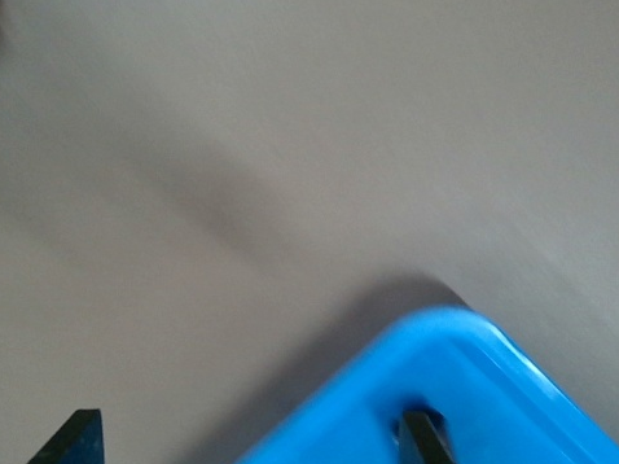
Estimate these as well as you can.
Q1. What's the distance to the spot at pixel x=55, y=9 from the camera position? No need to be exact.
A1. About 24 cm

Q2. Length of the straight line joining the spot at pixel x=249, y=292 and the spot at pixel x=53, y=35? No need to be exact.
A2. About 16 cm

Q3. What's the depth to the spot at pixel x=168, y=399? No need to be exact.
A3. About 28 cm

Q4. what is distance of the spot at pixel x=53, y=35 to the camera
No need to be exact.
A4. About 24 cm

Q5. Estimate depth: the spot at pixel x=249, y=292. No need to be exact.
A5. About 27 cm

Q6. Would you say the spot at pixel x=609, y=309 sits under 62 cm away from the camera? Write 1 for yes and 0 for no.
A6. 1

